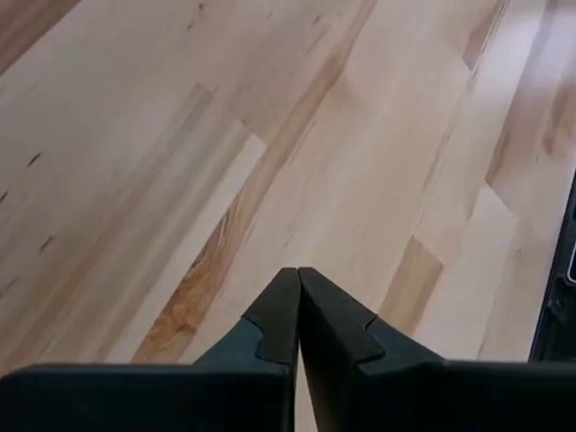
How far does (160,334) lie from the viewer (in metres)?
0.139

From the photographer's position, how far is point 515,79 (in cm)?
29.0

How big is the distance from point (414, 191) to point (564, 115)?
0.199 metres

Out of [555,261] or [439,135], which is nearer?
[439,135]

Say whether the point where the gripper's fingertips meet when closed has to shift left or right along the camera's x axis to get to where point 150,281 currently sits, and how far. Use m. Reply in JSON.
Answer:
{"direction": "left", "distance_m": 0.054}

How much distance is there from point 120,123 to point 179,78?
31mm

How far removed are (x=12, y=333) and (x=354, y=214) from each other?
147mm

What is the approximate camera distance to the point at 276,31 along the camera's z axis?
17.9 cm

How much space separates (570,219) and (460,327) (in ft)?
0.511

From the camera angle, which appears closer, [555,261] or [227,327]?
[227,327]

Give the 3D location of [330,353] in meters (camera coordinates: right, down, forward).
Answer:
(0.008, 0.025, 0.072)

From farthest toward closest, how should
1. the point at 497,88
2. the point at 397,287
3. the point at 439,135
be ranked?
the point at 497,88 → the point at 439,135 → the point at 397,287

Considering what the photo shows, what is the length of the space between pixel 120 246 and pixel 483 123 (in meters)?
0.238

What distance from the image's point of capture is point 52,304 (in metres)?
0.121

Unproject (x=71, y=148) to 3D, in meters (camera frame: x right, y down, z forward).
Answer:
(-0.074, -0.023, 0.128)

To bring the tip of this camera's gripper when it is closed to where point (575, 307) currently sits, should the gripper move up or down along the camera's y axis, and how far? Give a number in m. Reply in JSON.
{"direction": "down", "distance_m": 0.043}

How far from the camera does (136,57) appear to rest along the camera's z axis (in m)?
0.143

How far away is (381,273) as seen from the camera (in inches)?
7.88

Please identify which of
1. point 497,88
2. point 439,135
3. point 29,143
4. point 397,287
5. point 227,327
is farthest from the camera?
point 497,88

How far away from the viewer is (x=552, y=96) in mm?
319

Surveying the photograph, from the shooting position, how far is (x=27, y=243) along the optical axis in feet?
0.389

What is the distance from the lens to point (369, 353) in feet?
0.201

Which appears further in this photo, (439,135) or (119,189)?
(439,135)

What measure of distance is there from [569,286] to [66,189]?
31.2cm

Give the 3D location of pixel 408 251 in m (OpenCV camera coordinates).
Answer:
(0.064, 0.019, 0.212)

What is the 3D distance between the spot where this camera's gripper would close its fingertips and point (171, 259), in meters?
0.058

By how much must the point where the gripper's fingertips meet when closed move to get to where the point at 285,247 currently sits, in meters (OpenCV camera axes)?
(-0.005, -0.006, 0.061)
